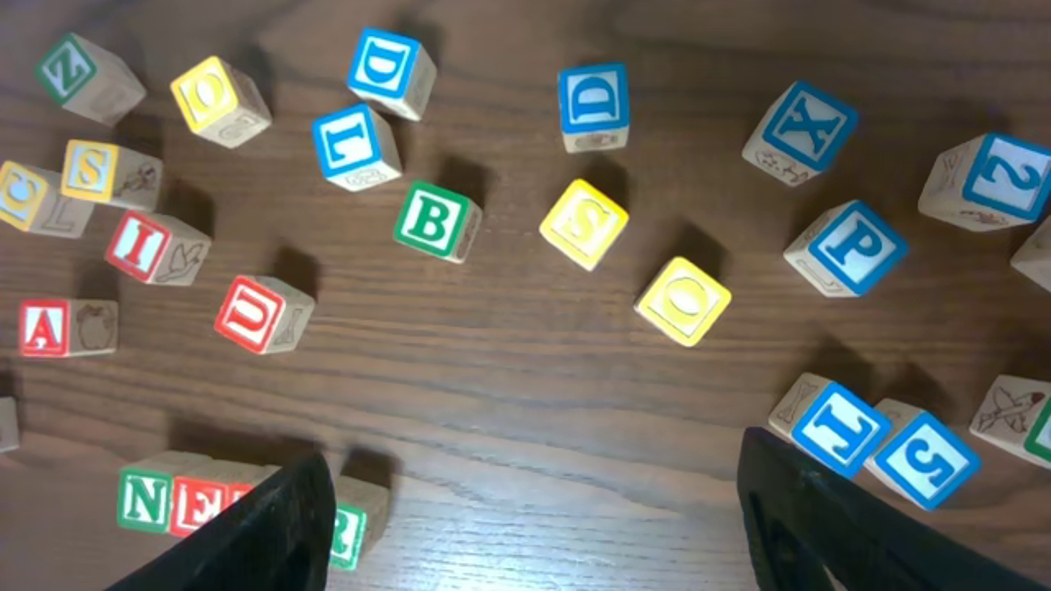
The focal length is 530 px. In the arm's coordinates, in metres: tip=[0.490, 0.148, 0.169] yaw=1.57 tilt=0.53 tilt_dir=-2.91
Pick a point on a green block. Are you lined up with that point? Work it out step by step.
Green block: pixel (68, 68)
Where the gripper would land: (569, 391)
Offset right in the picture ≈ -0.260 m
Offset up in the picture ≈ 0.167 m
Picture right, in the arm's axes = (cos(yaw), sin(yaw)) = (cos(1.57), sin(1.57)) = (0.001, 1.000)
Picture up, in the arm's axes = (-sin(yaw), cos(yaw)) = (-1.000, 0.001)
Move = offset right · picture right + offset up · picture up = -0.260 · (0.001, 1.000) + 0.167 · (-1.000, 0.001) = (-0.167, -0.260) m
Goal = tip + move = (0.490, 0.148) + (-0.167, -0.260) = (0.323, -0.112) m
Length of the move = √((-0.167)² + (-0.260)²) = 0.309 m
Lined up (within 0.02 m)? 0.309 ≥ 0.02, so no
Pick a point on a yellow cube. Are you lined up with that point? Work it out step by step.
Yellow cube: pixel (582, 227)
Where the gripper would land: (569, 391)
Offset right in the picture ≈ 0.007 m
Offset up in the picture ≈ 0.076 m
Picture right, in the arm's axes = (cos(yaw), sin(yaw)) = (cos(1.57), sin(1.57)) = (0.001, 1.000)
Picture up, in the arm's axes = (-sin(yaw), cos(yaw)) = (-1.000, 0.001)
Move = offset right · picture right + offset up · picture up = 0.007 · (0.001, 1.000) + 0.076 · (-1.000, 0.001) = (-0.076, 0.007) m
Goal = tip + move = (0.490, 0.148) + (-0.076, 0.007) = (0.414, 0.155) m
Length of the move = √((-0.076)² + 0.007²) = 0.076 m
Lined up (within 0.02 m)? 0.076 ≥ 0.02, so no
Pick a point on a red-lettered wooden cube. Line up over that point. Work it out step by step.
Red-lettered wooden cube: pixel (158, 248)
Where the gripper would land: (569, 391)
Offset right in the picture ≈ -0.205 m
Offset up in the picture ≈ 0.071 m
Picture right, in the arm's axes = (cos(yaw), sin(yaw)) = (cos(1.57), sin(1.57)) = (0.001, 1.000)
Picture up, in the arm's axes = (-sin(yaw), cos(yaw)) = (-1.000, 0.001)
Move = offset right · picture right + offset up · picture up = -0.205 · (0.001, 1.000) + 0.071 · (-1.000, 0.001) = (-0.071, -0.205) m
Goal = tip + move = (0.490, 0.148) + (-0.071, -0.205) = (0.419, -0.057) m
Length of the move = √((-0.071)² + (-0.205)²) = 0.217 m
Lined up before moving (within 0.02 m)? 0.217 ≥ 0.02, so no
